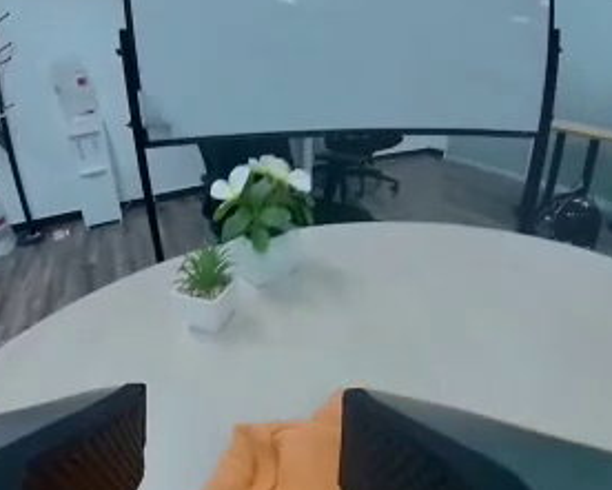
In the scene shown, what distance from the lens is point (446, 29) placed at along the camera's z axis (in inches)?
30.41

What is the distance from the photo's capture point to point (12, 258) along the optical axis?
1.779m

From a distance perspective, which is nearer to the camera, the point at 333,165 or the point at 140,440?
the point at 140,440

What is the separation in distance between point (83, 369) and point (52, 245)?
235.2cm

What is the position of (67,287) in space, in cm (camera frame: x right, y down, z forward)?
(-130.3, 25.0, 155.9)

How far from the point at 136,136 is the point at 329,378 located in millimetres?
819

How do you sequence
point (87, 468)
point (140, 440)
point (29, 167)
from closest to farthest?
point (87, 468) → point (140, 440) → point (29, 167)

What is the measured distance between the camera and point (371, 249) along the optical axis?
493mm

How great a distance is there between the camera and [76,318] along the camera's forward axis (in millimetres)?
331

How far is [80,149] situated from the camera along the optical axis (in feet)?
6.588

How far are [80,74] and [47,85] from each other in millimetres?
261

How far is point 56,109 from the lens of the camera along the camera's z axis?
1891 mm

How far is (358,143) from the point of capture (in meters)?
2.776

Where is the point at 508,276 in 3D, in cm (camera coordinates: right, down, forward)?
(27.1, 4.2, 42.7)

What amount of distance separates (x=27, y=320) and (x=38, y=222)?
3.941 feet

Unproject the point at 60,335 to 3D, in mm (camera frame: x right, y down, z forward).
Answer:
(-264, 104, 301)

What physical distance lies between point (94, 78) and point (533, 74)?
2.586 metres

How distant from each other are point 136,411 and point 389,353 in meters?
0.266

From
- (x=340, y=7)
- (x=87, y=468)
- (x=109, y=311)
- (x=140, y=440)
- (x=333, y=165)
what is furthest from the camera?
(x=333, y=165)

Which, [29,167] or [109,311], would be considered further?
[29,167]

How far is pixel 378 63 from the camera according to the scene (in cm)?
80.2

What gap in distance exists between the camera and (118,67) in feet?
6.736

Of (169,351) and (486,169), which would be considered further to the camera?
(486,169)
